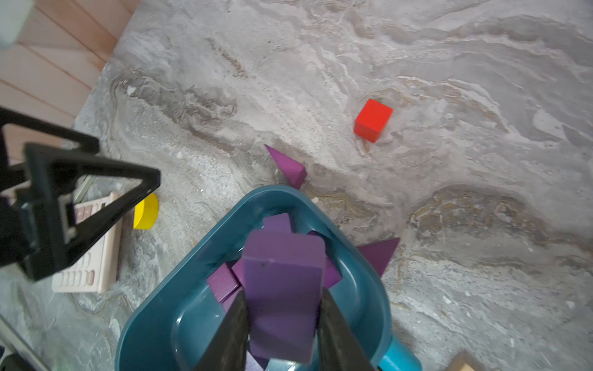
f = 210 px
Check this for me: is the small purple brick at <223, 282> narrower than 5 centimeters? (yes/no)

Yes

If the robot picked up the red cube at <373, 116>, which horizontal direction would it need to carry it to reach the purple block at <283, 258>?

left

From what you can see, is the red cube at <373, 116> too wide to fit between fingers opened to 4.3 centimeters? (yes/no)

No

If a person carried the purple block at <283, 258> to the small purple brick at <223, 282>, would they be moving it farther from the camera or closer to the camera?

farther

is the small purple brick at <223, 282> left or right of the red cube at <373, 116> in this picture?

left

